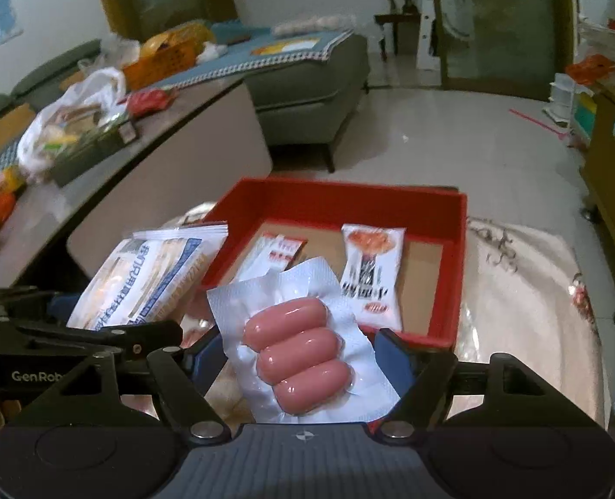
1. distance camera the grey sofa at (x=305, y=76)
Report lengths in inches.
30.4
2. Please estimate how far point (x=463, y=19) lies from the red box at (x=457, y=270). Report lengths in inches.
69.2
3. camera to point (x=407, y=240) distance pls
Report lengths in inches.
14.5
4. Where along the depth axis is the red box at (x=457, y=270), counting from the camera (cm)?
24.4
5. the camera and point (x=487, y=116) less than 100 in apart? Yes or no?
yes
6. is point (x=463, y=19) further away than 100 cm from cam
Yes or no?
yes
